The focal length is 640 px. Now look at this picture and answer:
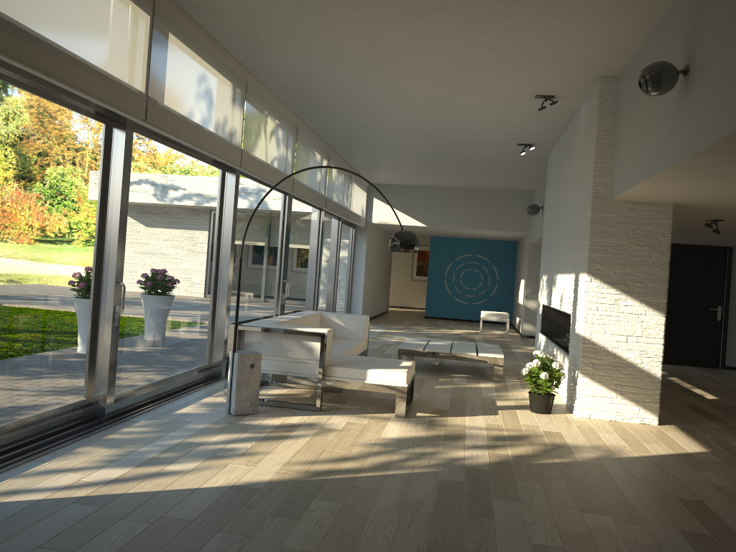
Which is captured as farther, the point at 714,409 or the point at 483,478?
the point at 714,409

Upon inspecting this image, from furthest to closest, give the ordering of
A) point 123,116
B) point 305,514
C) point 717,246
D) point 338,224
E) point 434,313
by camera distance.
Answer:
1. point 434,313
2. point 338,224
3. point 717,246
4. point 123,116
5. point 305,514

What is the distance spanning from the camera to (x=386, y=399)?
589cm

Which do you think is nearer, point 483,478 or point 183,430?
point 483,478

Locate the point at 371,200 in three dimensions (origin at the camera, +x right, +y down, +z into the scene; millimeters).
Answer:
(86, -1450, 13815)

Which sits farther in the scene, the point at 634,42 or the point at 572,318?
the point at 572,318

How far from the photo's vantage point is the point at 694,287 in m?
10.3

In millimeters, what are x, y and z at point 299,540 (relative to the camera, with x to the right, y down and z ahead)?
(-294, 1170, 2731)

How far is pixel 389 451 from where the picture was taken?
4.20 m

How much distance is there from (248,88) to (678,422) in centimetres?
515

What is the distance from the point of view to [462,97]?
6668mm

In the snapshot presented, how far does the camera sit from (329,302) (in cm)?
1154

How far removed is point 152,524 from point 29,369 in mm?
1567

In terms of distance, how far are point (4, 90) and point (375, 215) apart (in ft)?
34.7

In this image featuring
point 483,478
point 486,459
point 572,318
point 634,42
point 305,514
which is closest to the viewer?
point 305,514

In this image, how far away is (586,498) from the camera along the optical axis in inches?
139

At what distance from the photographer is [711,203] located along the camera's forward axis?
5459 millimetres

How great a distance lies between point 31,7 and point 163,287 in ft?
8.06

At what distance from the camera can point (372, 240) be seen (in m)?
14.6

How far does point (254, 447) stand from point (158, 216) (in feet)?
6.77

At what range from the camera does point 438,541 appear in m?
2.82

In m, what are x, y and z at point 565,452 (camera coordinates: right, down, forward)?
(1.38, 1.30, 4.47)

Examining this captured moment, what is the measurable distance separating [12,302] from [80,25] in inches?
64.3
